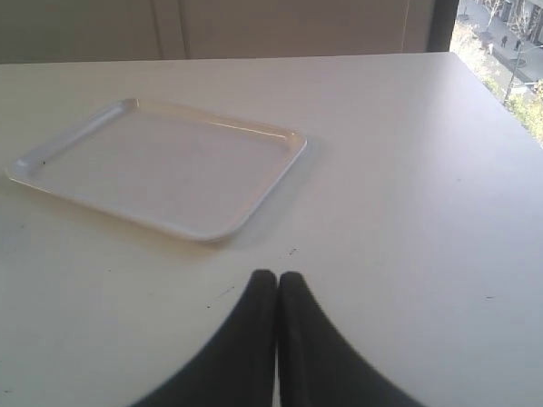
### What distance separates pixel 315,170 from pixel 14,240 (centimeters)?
They're about 28.4 centimeters apart.

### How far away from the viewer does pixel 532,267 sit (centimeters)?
About 34.0 centimeters from the camera.

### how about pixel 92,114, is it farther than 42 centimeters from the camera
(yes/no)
Yes

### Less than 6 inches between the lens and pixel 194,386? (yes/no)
Yes

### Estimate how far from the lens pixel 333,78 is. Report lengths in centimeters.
Somewhere near 64.0 centimeters.

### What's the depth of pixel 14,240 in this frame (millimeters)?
400 millimeters, roughly.

